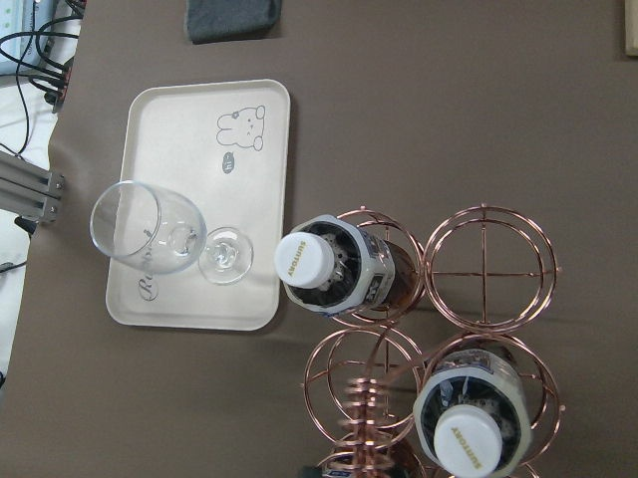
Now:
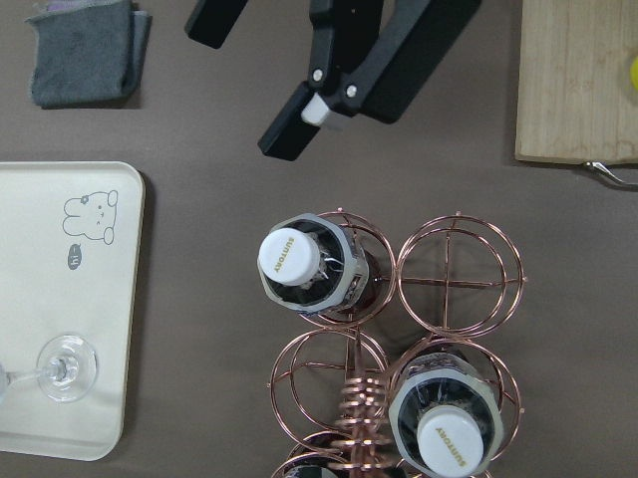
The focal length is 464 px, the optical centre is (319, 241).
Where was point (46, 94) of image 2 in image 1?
[200, 28]
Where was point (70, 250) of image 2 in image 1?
[224, 157]
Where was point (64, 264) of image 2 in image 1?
[219, 169]
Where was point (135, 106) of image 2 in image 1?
[277, 35]
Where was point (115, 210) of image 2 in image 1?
[263, 122]
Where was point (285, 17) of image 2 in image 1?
out of view
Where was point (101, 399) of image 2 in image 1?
[257, 281]
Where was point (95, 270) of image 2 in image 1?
[247, 173]
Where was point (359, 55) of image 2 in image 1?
out of view
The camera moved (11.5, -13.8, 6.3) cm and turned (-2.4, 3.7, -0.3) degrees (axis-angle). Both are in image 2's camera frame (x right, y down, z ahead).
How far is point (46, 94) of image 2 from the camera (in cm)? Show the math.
Same point in image 1: (200, 28)
Lens distortion: small
With the camera's turn undone = (200, 28) rotated by (2.4, -3.7, 0.3) degrees = (166, -1)
Disparity in x = 166 - 46 = 120 px
Pixels from centre = 166 - 319 = -153 px
Depth = (focal length · move right - pixels from centre · move ahead) / disparity = (464 · 11.5 - (-153) · 6.3) / 120 = (5336 - (-963.9)) / 120 = 6299.9 / 120 = 52.5 cm
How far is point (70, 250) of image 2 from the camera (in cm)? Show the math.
Same point in image 1: (224, 157)
Lens distortion: small
With the camera's turn undone = (224, 157) rotated by (2.4, -3.7, 0.3) degrees = (192, 135)
Disparity in x = 192 - 70 = 122 px
Pixels from centre = 192 - 319 = -127 px
Depth = (focal length · move right - pixels from centre · move ahead) / disparity = (464 · 11.5 - (-127) · 6.3) / 122 = (5336 - (-800.1)) / 122 = 6136.1 / 122 = 50.3 cm
